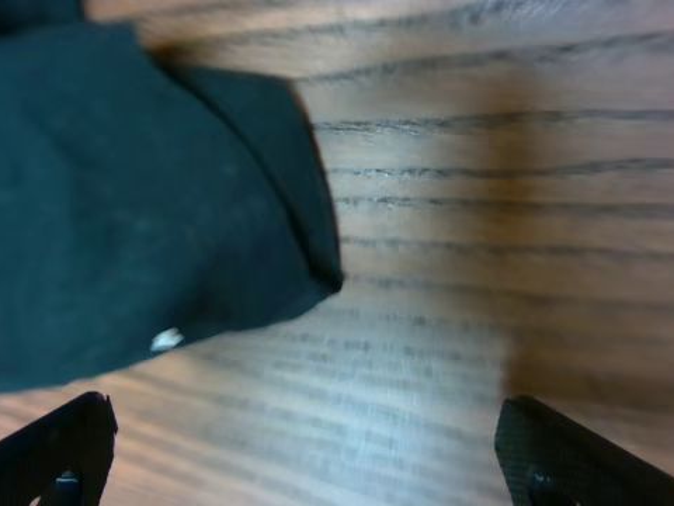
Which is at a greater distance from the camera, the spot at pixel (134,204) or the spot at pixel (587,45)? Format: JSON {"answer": "spot at pixel (134,204)"}
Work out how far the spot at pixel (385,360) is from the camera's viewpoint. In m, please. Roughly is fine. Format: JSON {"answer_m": 0.11}
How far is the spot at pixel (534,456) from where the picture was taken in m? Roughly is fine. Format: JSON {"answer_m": 0.08}
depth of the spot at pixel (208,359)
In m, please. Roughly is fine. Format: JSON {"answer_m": 0.12}
